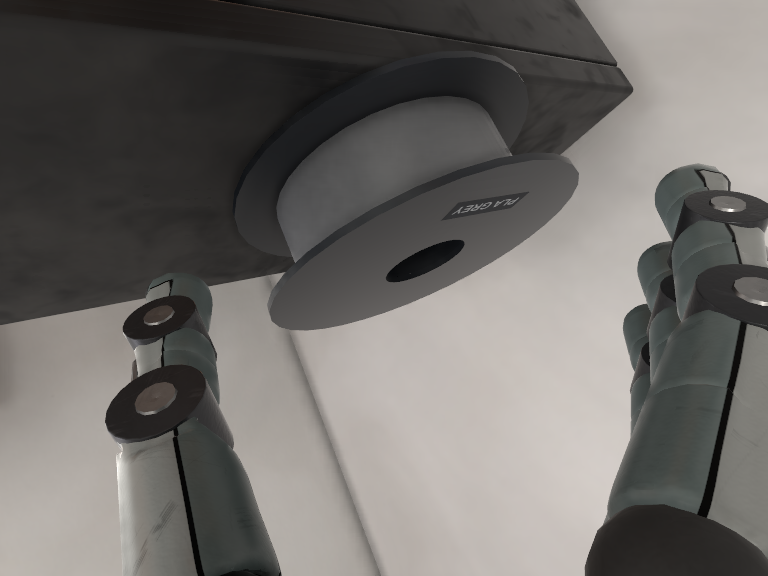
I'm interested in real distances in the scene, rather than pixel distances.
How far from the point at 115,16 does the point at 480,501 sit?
2.267 feet

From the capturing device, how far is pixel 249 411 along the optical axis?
985mm

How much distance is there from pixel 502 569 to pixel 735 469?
736 millimetres

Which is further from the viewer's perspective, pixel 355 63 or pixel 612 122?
pixel 612 122

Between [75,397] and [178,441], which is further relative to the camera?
[75,397]

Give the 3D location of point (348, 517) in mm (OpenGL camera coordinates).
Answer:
(-76, -492, -986)

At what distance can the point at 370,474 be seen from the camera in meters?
0.92

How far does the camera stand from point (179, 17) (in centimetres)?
16.0

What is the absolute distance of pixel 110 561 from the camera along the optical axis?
0.78 metres

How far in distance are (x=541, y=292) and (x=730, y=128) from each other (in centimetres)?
22.5

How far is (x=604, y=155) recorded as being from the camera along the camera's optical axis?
1.413 feet

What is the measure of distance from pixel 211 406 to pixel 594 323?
1.502 feet

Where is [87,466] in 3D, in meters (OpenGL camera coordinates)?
(-0.526, -0.316, -0.816)

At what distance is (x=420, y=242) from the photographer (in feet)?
0.82

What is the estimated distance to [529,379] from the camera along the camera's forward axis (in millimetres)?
552

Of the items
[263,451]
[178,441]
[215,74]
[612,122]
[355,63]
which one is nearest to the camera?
[178,441]

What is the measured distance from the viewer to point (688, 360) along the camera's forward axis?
5.6 cm

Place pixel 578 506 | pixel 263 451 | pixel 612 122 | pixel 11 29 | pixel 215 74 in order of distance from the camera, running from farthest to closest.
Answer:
pixel 263 451 > pixel 578 506 > pixel 612 122 > pixel 215 74 > pixel 11 29

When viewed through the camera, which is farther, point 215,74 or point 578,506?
point 578,506

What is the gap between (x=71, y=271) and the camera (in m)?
0.26

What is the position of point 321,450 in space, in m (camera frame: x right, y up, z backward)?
(-0.139, -0.360, -1.021)

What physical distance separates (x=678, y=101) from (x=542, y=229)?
167 millimetres

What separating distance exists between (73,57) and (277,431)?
0.94 m
